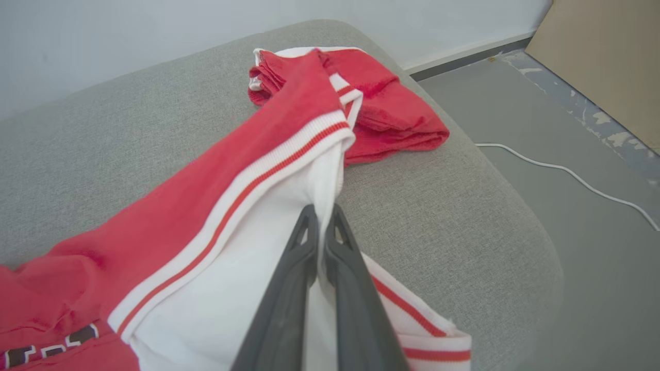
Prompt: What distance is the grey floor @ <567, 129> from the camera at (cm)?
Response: ~70.6 cm

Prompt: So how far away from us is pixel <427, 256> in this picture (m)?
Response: ~0.212 m

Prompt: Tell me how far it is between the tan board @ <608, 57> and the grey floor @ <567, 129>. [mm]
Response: ~228 mm

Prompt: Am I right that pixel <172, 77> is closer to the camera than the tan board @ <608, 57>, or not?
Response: yes

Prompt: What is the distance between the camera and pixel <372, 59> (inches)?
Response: ~11.6 in

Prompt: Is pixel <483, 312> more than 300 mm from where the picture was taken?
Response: no

